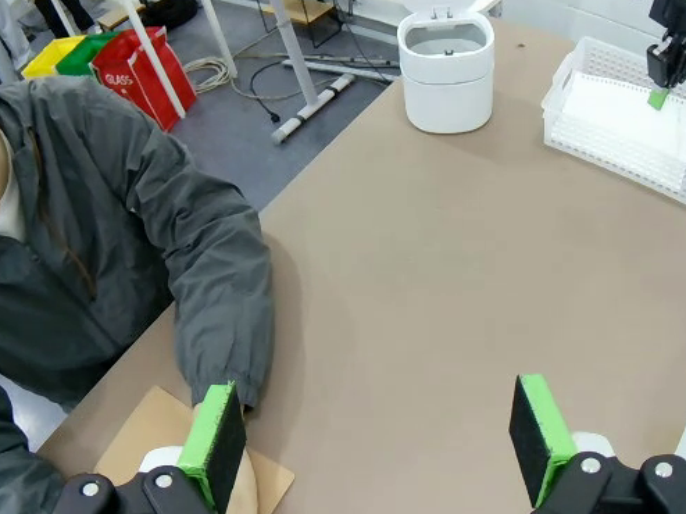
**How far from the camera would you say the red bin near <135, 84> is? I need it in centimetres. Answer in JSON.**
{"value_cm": 207.7}

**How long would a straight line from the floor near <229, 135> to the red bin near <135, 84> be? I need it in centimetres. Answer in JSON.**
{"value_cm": 51.2}

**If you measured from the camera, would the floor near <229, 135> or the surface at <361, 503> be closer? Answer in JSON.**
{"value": "surface at <361, 503>"}

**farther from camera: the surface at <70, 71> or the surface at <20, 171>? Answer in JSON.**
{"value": "surface at <70, 71>"}

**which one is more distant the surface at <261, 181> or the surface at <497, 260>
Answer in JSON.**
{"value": "surface at <261, 181>"}

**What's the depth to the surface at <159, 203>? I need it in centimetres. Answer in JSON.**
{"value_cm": 56.7}

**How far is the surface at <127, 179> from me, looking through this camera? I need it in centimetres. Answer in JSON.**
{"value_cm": 56.7}

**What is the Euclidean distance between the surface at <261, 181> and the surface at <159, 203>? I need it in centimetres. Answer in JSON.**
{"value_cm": 149.0}

